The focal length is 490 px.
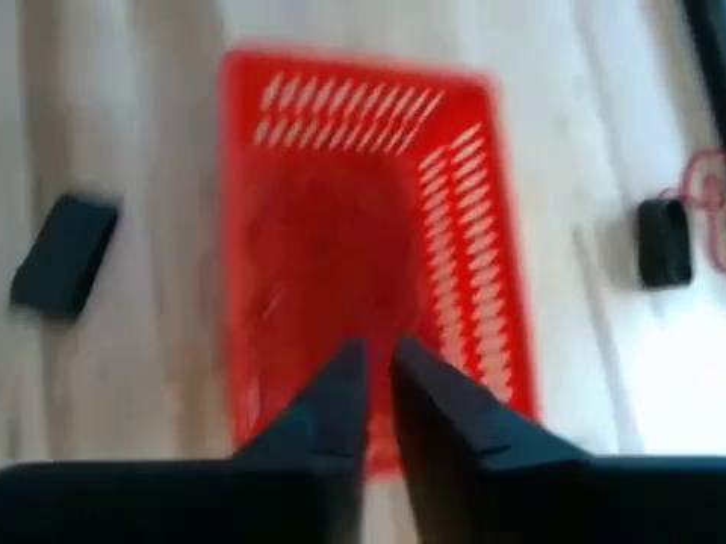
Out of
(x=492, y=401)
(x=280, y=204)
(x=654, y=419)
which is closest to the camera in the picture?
(x=492, y=401)

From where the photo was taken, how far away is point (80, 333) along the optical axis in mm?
186

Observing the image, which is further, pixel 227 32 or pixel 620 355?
pixel 620 355

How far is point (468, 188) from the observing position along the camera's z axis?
216mm

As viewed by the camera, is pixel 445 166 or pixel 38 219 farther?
pixel 445 166

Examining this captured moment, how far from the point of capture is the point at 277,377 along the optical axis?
207 millimetres

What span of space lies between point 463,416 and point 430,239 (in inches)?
6.88

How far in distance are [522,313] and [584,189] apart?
0.449 feet

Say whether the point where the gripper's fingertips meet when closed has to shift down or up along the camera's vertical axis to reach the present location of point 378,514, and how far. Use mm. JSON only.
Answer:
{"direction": "down", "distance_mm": 88}

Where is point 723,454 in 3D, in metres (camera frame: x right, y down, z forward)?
(0.207, 0.105, 0.290)

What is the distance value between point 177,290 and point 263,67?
9.6 cm

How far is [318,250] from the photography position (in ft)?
0.73

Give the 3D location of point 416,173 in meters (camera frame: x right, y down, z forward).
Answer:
(0.026, -0.049, 0.245)

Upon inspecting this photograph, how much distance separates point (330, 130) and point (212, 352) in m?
0.11

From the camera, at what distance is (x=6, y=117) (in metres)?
0.19

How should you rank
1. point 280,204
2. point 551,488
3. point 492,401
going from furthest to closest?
point 280,204, point 492,401, point 551,488

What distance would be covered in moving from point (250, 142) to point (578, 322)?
196mm

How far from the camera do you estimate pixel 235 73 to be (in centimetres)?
17.0

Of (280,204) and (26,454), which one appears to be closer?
(26,454)

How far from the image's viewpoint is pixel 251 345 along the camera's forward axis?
0.20 m

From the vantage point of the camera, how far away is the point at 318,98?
0.655 feet

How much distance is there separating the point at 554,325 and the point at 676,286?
77 mm

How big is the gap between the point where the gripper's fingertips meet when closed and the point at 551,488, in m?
0.07

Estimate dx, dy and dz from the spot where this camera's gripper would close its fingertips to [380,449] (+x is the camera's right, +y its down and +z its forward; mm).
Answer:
(1, 44, 64)

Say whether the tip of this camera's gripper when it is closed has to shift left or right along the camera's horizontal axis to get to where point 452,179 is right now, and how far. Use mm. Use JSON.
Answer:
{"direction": "right", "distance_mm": 35}

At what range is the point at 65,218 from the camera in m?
0.18

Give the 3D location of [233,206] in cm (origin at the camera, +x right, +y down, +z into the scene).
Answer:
(-4.3, -2.2, 16.2)
